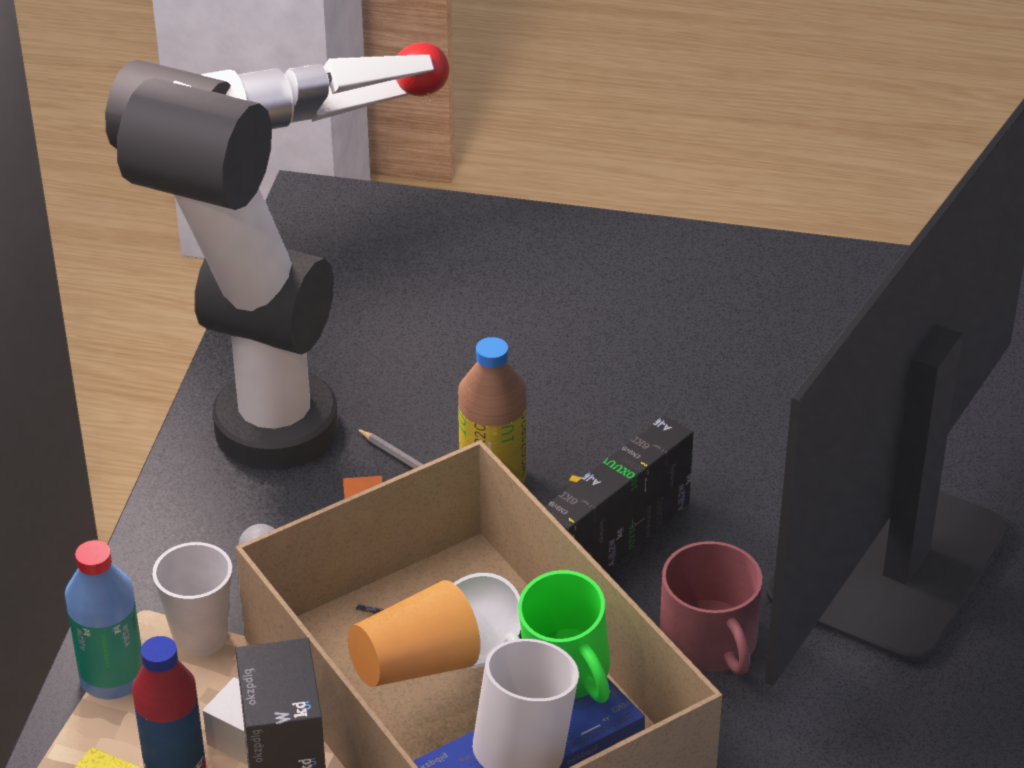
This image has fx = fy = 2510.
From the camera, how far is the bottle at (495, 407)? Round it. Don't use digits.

eight feet

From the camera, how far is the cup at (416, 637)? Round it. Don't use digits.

seven feet

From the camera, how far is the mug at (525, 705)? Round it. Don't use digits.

seven feet

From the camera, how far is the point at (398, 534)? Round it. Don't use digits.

eight feet

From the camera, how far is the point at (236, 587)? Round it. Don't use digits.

eight feet

